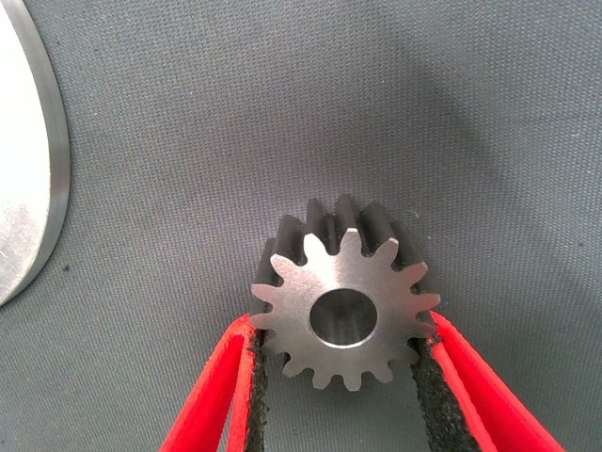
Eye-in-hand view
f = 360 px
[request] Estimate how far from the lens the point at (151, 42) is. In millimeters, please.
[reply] 80 millimeters
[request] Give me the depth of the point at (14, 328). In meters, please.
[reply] 0.112 meters
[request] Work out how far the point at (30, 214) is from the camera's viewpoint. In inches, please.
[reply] 3.6 inches
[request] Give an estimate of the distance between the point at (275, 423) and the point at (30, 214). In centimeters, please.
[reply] 9.7 centimeters
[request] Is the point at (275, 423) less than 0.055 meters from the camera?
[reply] no
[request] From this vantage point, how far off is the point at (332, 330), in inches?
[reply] 3.4 inches
